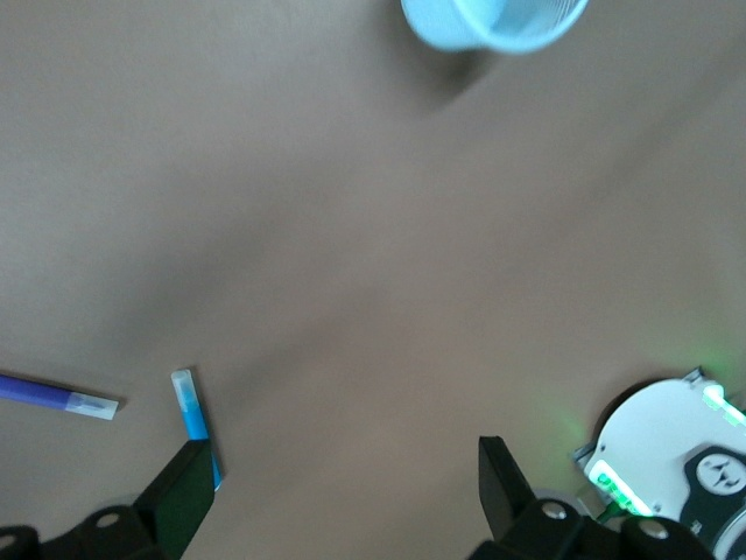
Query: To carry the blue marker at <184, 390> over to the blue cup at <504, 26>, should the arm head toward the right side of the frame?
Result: yes
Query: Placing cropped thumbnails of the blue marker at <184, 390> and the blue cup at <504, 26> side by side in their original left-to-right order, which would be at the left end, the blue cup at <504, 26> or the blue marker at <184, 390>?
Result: the blue marker
